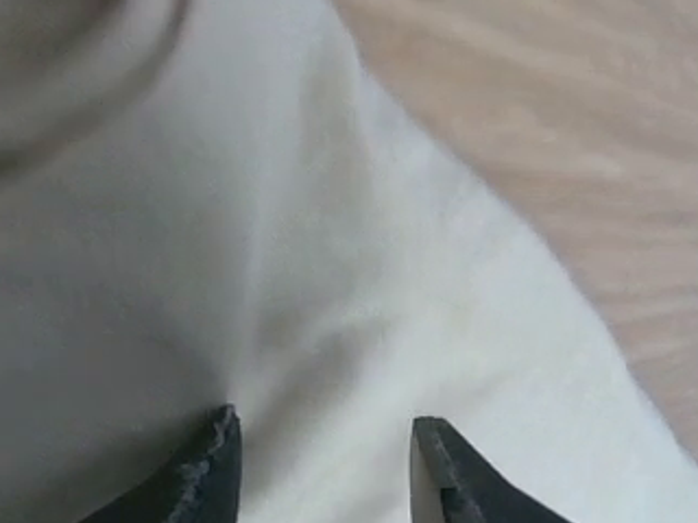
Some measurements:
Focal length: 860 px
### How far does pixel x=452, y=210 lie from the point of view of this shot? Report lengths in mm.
179 mm

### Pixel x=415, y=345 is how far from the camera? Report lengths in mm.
180 mm

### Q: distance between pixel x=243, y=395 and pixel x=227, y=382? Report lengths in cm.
0.5 cm

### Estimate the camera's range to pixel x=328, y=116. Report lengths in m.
0.140 m

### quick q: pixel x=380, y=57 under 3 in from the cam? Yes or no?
no

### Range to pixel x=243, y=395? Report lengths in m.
0.145 m

